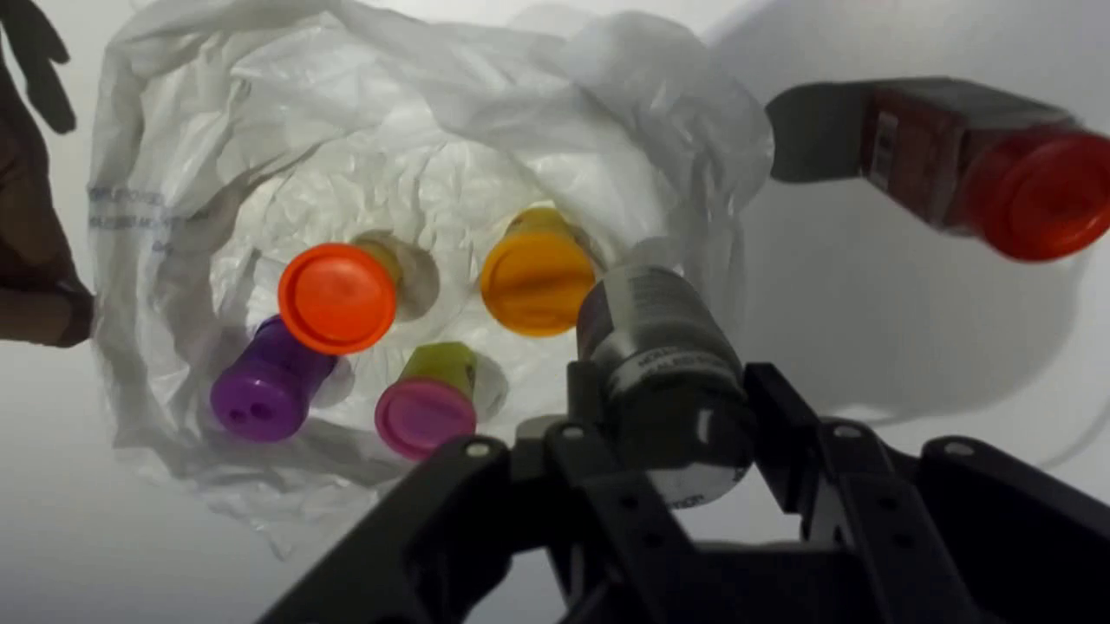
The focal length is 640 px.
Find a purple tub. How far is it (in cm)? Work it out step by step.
Pixel: (268, 380)
Edges: (235, 361), (306, 415)
Size in the image = sqrt((306 - 235)**2 + (415 - 361)**2) = 89 px
Physical size ~ 4.3 cm
Depth = focal length * physical size / size in the image = 640 * 4.3 / 89 = 30.9 cm
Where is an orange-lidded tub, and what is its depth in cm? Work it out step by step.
Pixel: (339, 297)
Edges: (277, 296), (397, 302)
Size in the image = sqrt((397 - 277)**2 + (302 - 296)**2) = 120 px
Physical size ~ 5.1 cm
Depth = focal length * physical size / size in the image = 640 * 5.1 / 120 = 27.2 cm
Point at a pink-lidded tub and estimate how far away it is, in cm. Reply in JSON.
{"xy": [424, 415], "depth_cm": 32.0}
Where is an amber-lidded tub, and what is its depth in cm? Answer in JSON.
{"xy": [538, 282], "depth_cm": 28.2}
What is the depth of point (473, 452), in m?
0.116
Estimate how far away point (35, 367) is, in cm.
37.9
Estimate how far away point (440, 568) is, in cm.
9.7
